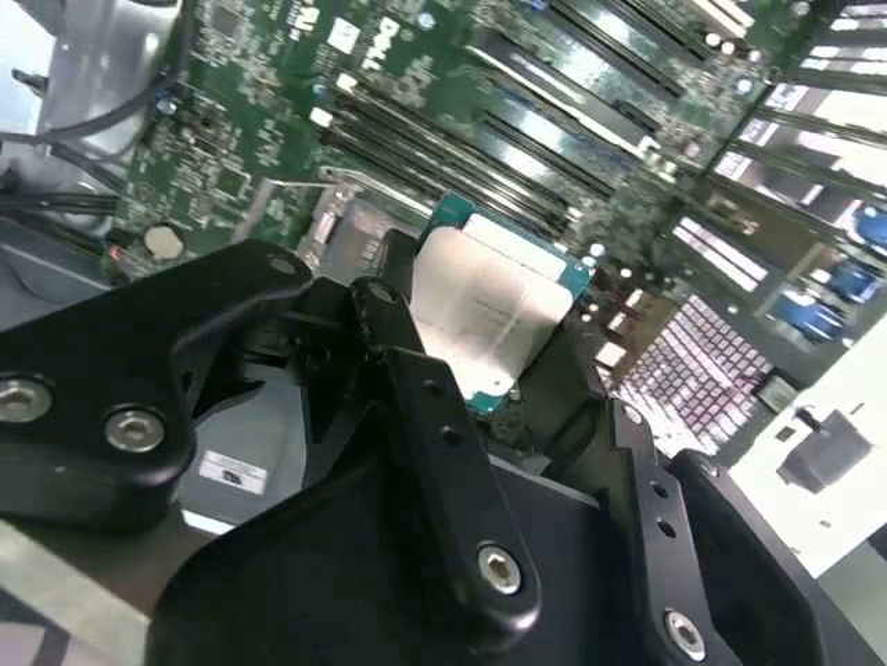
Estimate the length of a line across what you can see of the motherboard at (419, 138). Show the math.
True size ≈ 32.4 cm
Opposite edges: (143, 138), (728, 138)
Size in the image = 728 - 143 = 585 px
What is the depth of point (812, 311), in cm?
22.8
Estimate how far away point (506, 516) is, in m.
0.069
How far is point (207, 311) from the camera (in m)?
0.084
